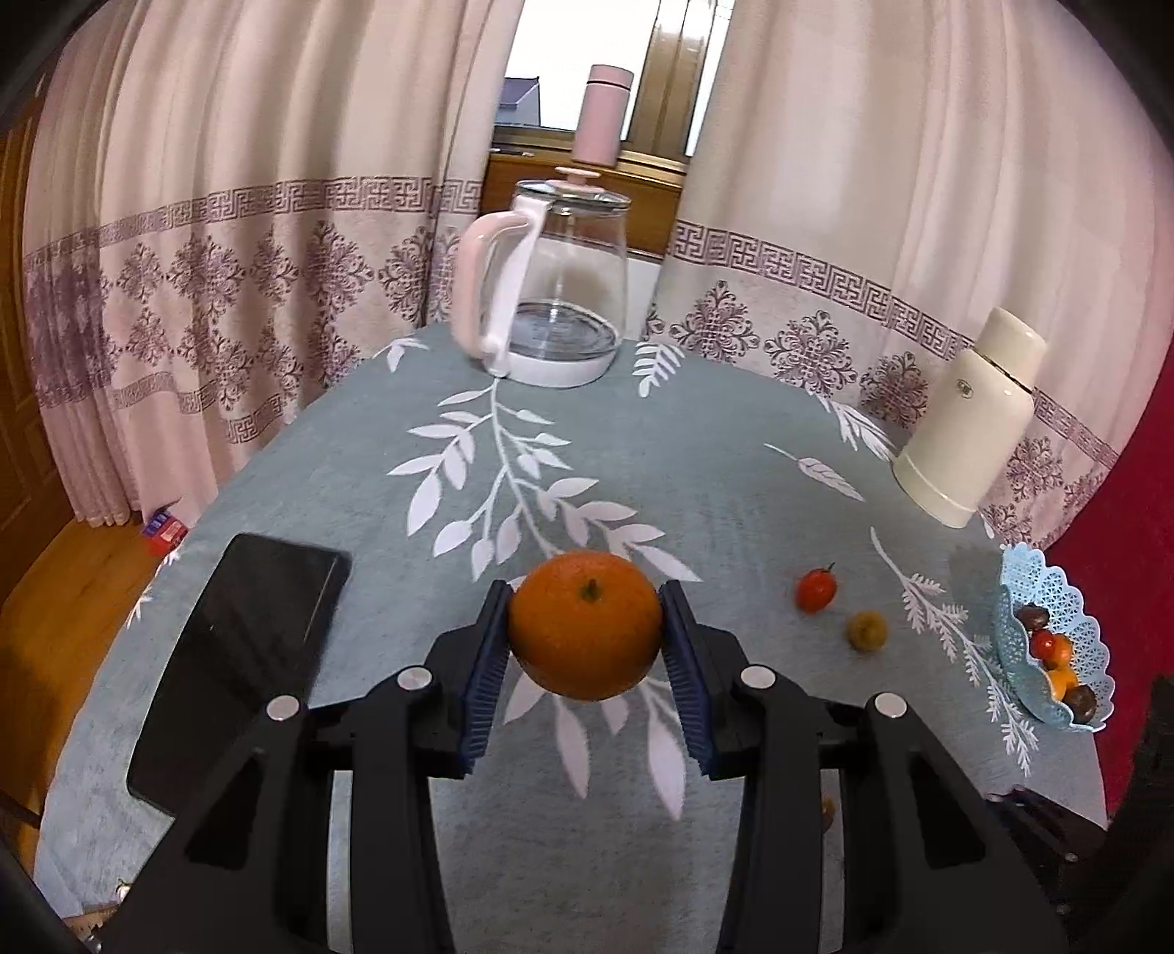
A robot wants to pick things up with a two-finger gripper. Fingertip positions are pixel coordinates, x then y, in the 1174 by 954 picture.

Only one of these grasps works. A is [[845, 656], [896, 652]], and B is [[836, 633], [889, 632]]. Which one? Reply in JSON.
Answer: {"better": "B", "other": "slips"}

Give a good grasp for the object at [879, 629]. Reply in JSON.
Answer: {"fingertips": [[838, 625], [890, 647]]}

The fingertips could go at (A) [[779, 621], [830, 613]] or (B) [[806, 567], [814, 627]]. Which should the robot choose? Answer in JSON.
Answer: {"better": "B", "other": "slips"}

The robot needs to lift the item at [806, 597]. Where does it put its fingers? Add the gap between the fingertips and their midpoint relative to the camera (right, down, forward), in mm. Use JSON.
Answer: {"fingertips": [[787, 573], [837, 617]], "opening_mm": 47, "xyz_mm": [152, 76, 263]}

